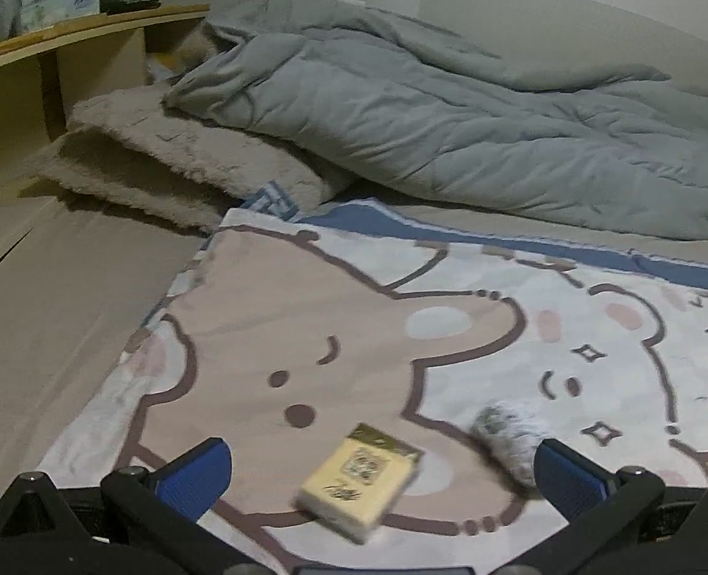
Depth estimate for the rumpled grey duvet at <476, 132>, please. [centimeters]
Roughly 68 cm from the viewpoint.
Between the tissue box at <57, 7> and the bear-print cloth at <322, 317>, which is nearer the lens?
That's the bear-print cloth.
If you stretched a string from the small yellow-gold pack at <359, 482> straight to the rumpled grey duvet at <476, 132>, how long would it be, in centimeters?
Somewhere around 58 cm.
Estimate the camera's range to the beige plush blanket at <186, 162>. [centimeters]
Its depth is about 58 cm.
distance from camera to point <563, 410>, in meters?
0.34 m or so.
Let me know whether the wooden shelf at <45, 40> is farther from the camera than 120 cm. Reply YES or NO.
NO
